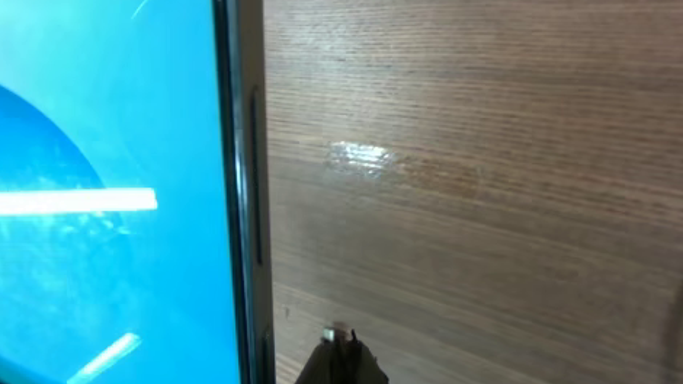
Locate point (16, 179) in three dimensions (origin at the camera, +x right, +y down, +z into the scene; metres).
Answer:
(-0.059, -0.002, 0.085)

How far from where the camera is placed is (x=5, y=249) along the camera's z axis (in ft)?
0.29

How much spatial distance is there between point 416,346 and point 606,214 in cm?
11.3

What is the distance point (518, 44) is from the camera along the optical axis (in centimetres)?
21.5

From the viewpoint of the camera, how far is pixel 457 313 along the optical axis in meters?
0.23

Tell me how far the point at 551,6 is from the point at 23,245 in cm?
21.4

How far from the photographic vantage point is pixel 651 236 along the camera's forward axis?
0.623 ft

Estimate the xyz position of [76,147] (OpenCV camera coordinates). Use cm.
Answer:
(-4.6, -0.8, 8.1)

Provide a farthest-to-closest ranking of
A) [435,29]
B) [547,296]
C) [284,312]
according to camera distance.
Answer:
[284,312], [435,29], [547,296]

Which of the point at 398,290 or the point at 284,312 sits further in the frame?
the point at 284,312

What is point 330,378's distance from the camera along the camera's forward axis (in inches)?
2.98

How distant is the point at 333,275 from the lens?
27.2 centimetres

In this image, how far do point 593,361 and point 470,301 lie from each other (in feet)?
0.19

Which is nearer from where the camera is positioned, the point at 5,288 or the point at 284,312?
the point at 5,288

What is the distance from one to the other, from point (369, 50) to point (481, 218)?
10.8cm

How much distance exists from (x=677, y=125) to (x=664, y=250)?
50mm

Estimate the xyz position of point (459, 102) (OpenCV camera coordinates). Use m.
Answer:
(0.058, -0.044, 0.230)

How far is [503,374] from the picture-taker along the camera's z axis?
8.78 inches

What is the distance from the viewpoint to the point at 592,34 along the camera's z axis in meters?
0.20

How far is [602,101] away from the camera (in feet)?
0.65

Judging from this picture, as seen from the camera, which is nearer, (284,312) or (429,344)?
(429,344)

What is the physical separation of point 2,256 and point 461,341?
0.20 meters

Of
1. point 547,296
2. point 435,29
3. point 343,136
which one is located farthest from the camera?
point 343,136
